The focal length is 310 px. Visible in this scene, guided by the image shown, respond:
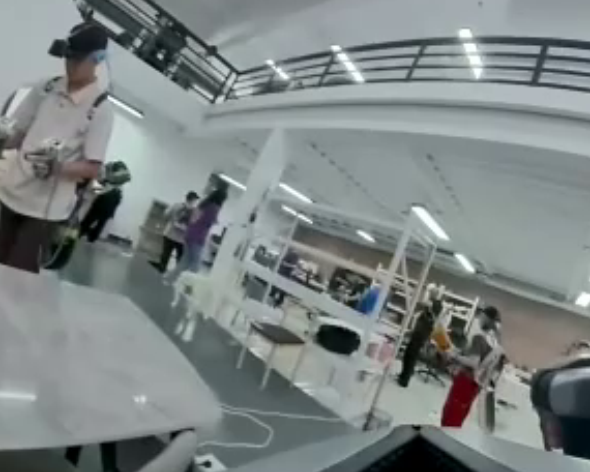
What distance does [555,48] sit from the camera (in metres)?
1.930

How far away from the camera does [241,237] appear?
378.3 centimetres

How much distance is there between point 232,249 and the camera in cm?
378.6

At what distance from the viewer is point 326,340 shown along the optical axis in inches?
109.15

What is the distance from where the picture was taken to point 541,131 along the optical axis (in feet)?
5.423

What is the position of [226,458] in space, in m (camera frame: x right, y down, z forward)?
(-0.409, 1.066, 1.401)

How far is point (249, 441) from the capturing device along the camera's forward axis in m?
1.599

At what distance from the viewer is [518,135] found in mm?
1757

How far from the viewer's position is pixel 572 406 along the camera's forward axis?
4.80 inches

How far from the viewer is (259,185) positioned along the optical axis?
3808 millimetres
